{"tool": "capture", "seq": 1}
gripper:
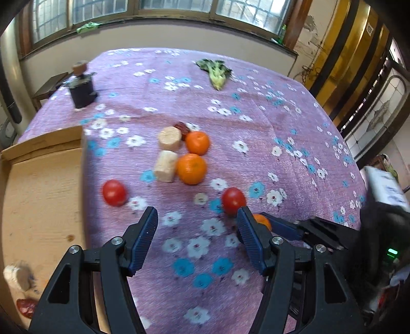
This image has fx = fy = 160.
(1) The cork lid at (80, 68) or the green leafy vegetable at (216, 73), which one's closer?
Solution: the cork lid
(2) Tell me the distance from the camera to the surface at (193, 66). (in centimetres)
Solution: 40.2 centimetres
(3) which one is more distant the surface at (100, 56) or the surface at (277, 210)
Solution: the surface at (100, 56)
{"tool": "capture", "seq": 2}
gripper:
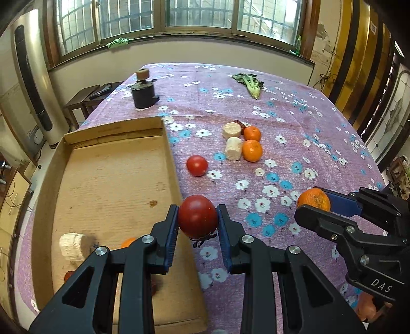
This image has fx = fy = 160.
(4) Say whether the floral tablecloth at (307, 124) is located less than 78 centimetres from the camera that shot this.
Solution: yes
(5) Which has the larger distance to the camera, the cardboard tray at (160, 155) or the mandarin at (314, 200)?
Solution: the cardboard tray
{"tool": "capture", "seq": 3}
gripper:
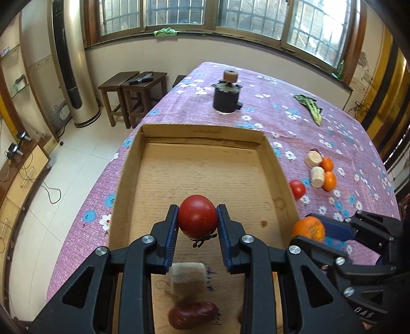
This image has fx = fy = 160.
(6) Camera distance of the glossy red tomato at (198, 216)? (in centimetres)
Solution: 10.2 centimetres
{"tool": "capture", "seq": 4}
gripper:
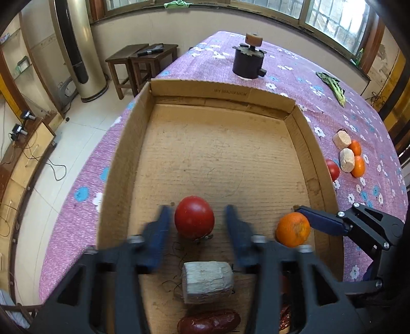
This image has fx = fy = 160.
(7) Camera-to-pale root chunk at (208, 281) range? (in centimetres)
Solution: 7.6 centimetres
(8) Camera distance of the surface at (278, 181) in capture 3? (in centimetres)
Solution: 20.5 centimetres
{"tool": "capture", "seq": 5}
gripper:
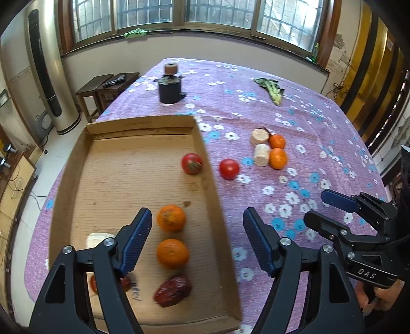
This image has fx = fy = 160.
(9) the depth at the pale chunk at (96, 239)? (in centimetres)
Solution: 12.6 centimetres
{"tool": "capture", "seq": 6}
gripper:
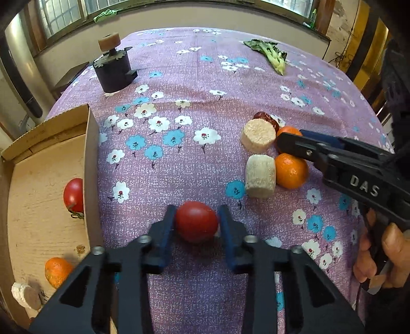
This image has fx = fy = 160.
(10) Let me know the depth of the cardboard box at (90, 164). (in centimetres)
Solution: 11.7 centimetres
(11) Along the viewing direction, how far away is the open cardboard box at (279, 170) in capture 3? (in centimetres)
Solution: 20.5 centimetres
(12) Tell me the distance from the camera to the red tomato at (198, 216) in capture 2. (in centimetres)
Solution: 10.2 centimetres
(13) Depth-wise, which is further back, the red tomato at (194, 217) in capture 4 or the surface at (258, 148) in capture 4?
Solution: the surface at (258, 148) in capture 4
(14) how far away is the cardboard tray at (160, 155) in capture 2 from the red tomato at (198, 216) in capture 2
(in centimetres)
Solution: 16.9 centimetres
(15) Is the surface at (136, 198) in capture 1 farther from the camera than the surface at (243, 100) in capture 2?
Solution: no
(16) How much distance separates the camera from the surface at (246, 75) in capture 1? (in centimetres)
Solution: 43.5 centimetres
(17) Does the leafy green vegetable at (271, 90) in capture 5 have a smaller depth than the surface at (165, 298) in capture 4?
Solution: no
